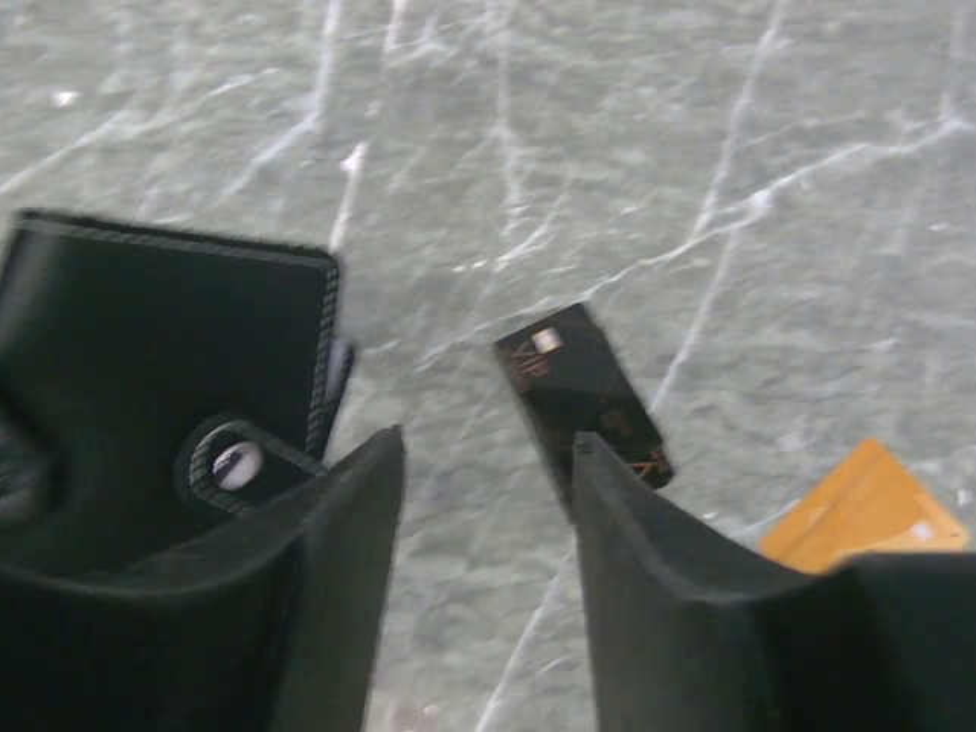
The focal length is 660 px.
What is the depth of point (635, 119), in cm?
39.4
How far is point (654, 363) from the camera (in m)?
0.345
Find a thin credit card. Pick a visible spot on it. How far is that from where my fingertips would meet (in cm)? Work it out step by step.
Where the fingertips would meet: at (484, 446), depth ~ 14.9 cm
Thin credit card: at (563, 372), depth ~ 33.7 cm
Forward = object depth - fingertip depth = 33.7 - 14.9 = 18.8 cm
Right of the fingertips ~ 3.3 cm
Down from the fingertips ~ -1.4 cm
Straight-line distance = sqrt(forward**2 + right**2 + down**2) = sqrt(18.8**2 + 3.3**2 + (-1.4)**2) = 19.1 cm
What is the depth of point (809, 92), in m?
0.404
